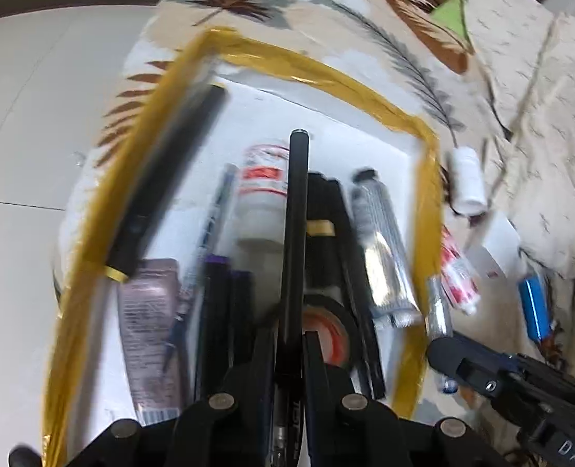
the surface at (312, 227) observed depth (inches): 7
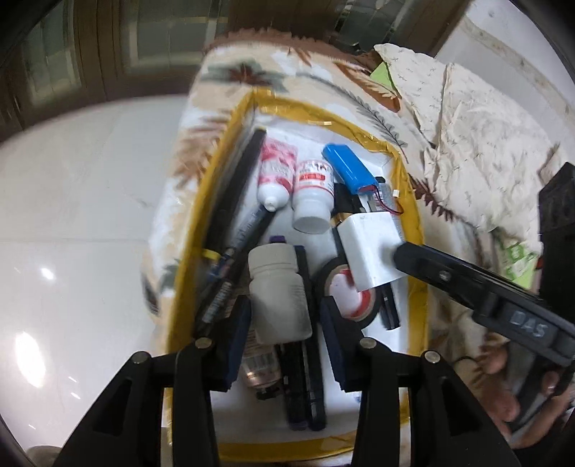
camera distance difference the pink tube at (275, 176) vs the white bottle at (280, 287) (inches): 2
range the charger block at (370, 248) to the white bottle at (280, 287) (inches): 3
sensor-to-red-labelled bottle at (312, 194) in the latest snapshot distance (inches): 7
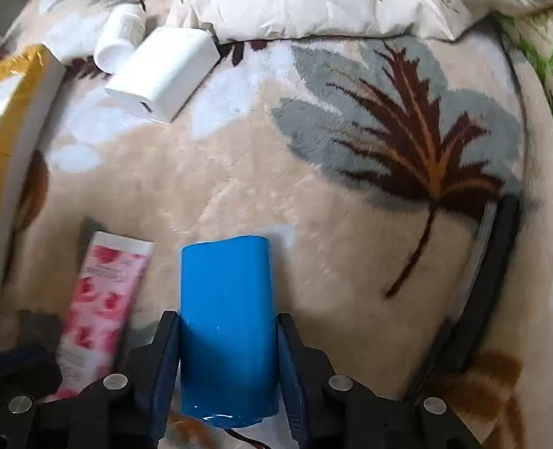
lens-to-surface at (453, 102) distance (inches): 6
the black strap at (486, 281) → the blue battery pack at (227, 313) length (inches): 4
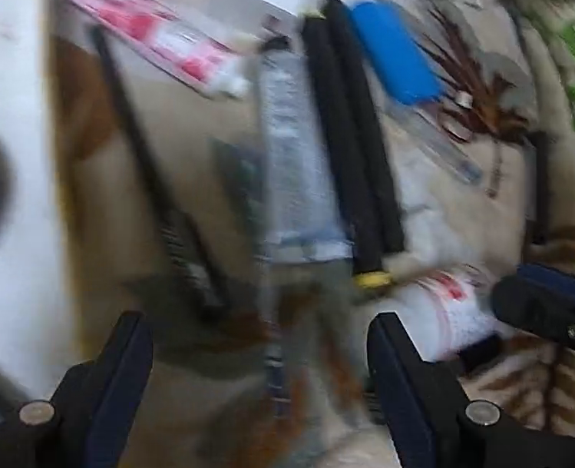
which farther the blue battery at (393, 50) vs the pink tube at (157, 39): blue battery
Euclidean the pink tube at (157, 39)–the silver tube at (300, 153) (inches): 3
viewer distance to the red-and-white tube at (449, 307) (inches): 7
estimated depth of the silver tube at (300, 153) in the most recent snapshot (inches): 8
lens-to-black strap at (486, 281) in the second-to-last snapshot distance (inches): 4
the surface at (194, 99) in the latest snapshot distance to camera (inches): 8
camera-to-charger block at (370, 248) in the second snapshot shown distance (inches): 6
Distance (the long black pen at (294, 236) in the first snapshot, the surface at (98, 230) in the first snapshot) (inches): 4
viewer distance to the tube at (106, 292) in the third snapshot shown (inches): 5
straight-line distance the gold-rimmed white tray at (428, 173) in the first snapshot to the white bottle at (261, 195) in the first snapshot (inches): 5
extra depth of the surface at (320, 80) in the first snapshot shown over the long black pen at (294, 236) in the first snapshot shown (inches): 3
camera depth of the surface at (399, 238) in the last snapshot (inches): 8
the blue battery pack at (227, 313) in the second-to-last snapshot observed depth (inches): 4
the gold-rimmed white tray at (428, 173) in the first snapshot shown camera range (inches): 9
